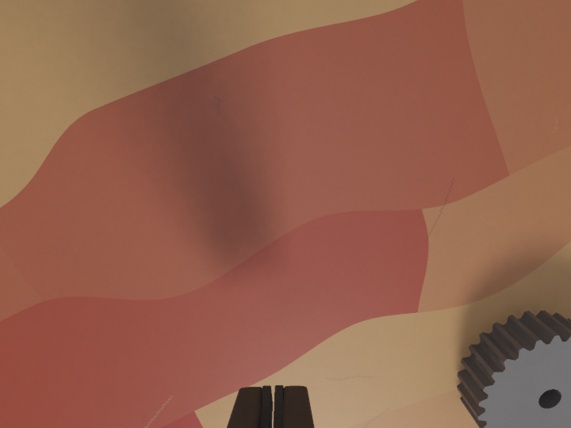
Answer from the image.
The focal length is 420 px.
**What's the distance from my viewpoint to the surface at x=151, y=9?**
I'd estimate 4.1 inches.

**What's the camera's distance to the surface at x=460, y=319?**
Approximately 5.6 inches.

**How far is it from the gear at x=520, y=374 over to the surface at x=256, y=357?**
~3.3 inches

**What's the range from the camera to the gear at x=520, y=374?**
It's 5.2 inches away.

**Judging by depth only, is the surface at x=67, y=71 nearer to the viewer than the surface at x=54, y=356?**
Yep.

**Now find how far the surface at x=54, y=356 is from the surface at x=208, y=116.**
Best guess: 3.5 inches.

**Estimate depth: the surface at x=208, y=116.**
I'd estimate 4.5 inches.

